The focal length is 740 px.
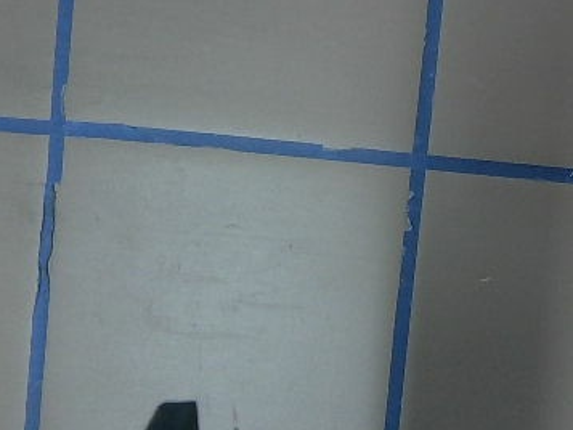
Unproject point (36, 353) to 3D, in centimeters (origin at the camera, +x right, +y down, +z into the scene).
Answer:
(-16.9, 9.3, 53.6)

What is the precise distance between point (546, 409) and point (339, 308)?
0.155 m

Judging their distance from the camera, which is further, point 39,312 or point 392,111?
point 39,312

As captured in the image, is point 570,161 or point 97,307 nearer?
point 570,161

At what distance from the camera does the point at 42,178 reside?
20.49 inches

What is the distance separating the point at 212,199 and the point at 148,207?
0.044 meters

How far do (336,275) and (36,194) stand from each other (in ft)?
0.688

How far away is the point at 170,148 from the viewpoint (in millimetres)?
507

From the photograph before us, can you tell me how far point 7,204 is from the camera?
1.724ft

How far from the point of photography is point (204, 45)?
495 mm

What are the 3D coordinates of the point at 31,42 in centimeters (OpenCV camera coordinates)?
(-17.0, -11.6, 50.9)

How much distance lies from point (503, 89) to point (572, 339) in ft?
0.572

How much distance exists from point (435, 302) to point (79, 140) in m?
0.263

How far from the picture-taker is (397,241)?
0.496 m

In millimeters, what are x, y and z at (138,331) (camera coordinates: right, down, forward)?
(-99, 78, 526)

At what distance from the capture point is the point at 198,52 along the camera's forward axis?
0.497 m

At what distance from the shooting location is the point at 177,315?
0.521 meters

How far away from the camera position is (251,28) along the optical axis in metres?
0.490

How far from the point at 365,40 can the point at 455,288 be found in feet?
0.577

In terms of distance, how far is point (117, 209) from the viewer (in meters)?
0.517

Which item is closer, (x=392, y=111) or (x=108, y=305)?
(x=392, y=111)
